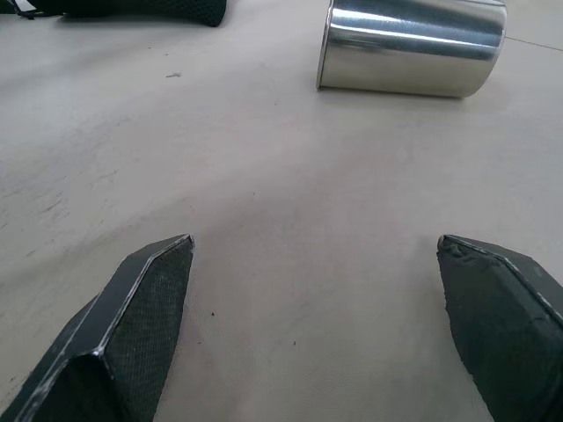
what depth is pixel x=265, y=168 at
In centimetres, please. A rough figure will do.
14 cm
Estimate how far from the lens pixel x=357, y=327 is. In centimetres, please. A rough figure will do.
9 cm
which of pixel x=384, y=70 and pixel x=268, y=273 does the camera see from farther away
Pixel x=384, y=70
Which of pixel x=456, y=33 or pixel x=110, y=284 is the shorter distance from the camera?
Pixel x=110, y=284
what is distance of pixel x=57, y=238 to the camera
In centimetres, please. A rough figure will do.
11 cm
